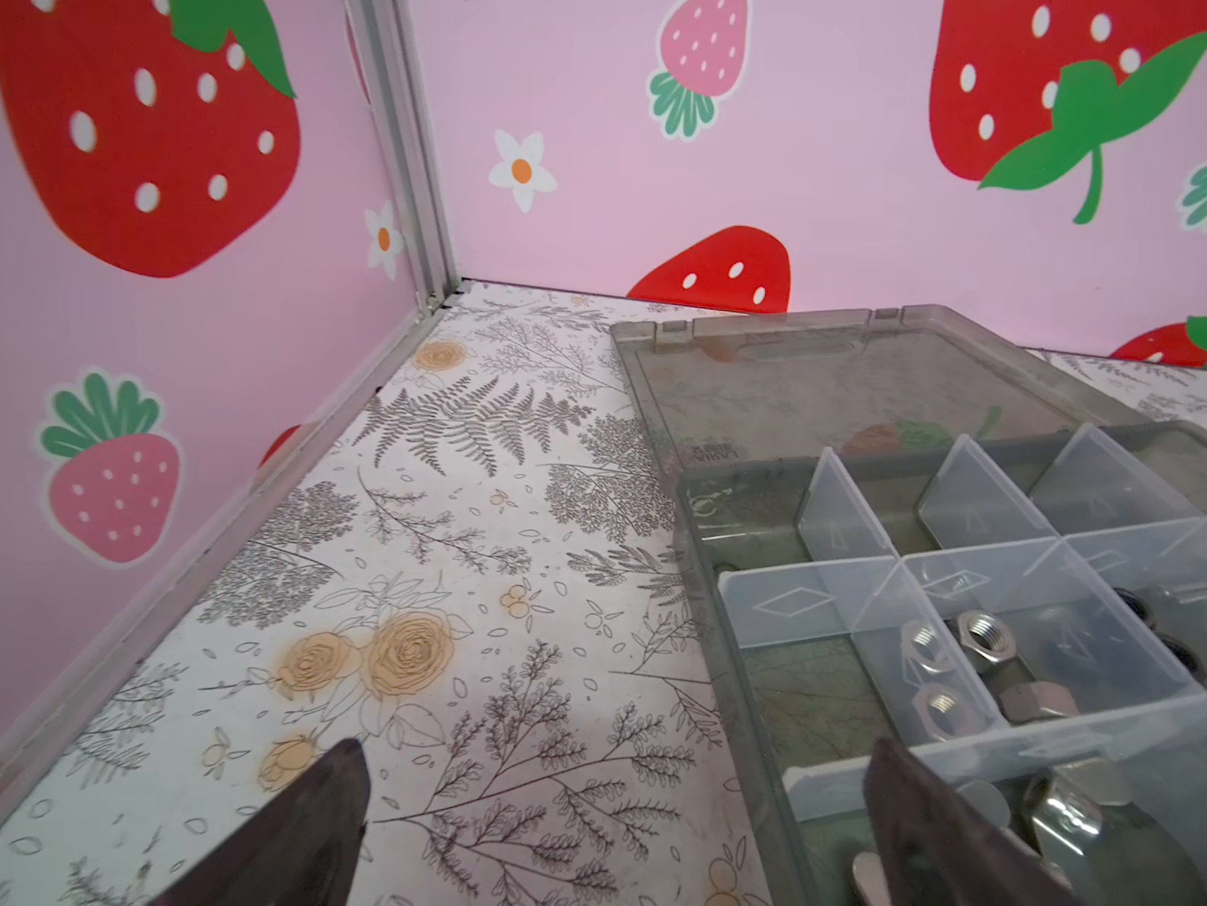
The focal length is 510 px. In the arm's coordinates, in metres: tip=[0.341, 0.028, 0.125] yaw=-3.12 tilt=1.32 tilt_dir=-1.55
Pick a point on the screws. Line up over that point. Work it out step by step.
Screws: at (1205, 590)
Where the gripper would land: (624, 900)
Error right in the image ≈ 0.261 m
Error up in the image ≈ 0.099 m
Image right, in the arm's axes = (cos(yaw), sin(yaw)) = (cos(-3.12), sin(-3.12)) = (-1.000, -0.022)
Image up, in the arm's axes = (-sin(yaw), cos(yaw)) = (0.022, -1.000)
Move = error right * image right + error up * image up = 0.261 * (-1.000, -0.022) + 0.099 * (0.022, -1.000) = (-0.259, -0.105) m
Target = tip + move = (0.341, 0.028) + (-0.259, -0.105) = (0.082, -0.077) m
Distance to move = sqrt((-0.259)^2 + (-0.105)^2) = 0.279 m
Lined up to begin with (within 0.02 m)? 0.279 >= 0.02, so no
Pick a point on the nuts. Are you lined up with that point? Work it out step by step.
Nuts: at (973, 634)
Where the gripper would land: (624, 900)
Error right in the image ≈ 0.159 m
Error up in the image ≈ 0.089 m
Image right, in the arm's axes = (cos(yaw), sin(yaw)) = (cos(-3.12), sin(-3.12)) = (-1.000, -0.022)
Image up, in the arm's axes = (-sin(yaw), cos(yaw)) = (0.022, -1.000)
Move = error right * image right + error up * image up = 0.159 * (-1.000, -0.022) + 0.089 * (0.022, -1.000) = (-0.157, -0.092) m
Target = tip + move = (0.341, 0.028) + (-0.157, -0.092) = (0.184, -0.064) m
Distance to move = sqrt((-0.157)^2 + (-0.092)^2) = 0.182 m
Lined up (within 0.02 m)? 0.182 >= 0.02, so no
